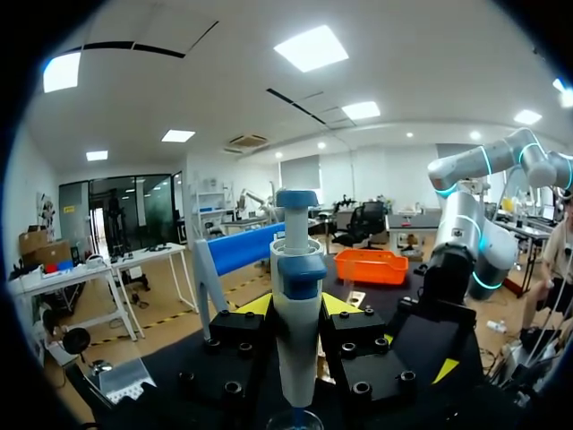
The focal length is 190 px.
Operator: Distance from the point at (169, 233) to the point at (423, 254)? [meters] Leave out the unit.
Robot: 6.3
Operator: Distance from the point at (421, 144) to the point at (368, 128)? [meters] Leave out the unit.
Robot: 2.1
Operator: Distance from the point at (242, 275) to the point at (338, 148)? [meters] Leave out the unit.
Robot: 4.3
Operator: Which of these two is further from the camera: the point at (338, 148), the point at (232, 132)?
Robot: point at (338, 148)
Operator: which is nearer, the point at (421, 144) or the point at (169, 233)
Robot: point at (421, 144)
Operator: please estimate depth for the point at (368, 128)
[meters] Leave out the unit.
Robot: 3.5
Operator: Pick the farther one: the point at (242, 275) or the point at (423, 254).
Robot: point at (242, 275)
